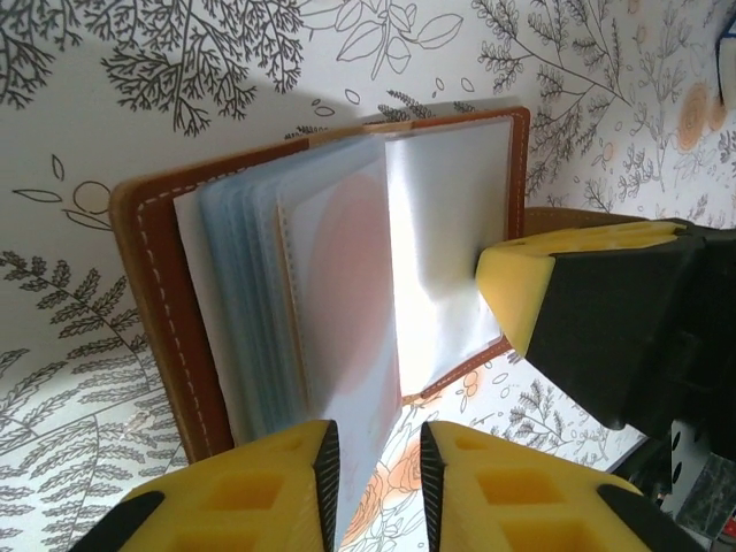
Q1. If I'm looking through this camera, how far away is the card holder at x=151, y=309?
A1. 87 millimeters

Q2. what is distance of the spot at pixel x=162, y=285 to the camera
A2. 86 millimeters

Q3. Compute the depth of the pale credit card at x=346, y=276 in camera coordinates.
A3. 110 millimeters

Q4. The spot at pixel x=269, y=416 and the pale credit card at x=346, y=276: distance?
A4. 37 millimeters

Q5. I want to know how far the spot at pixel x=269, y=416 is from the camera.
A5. 101 millimeters

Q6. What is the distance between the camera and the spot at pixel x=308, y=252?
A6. 95 millimeters

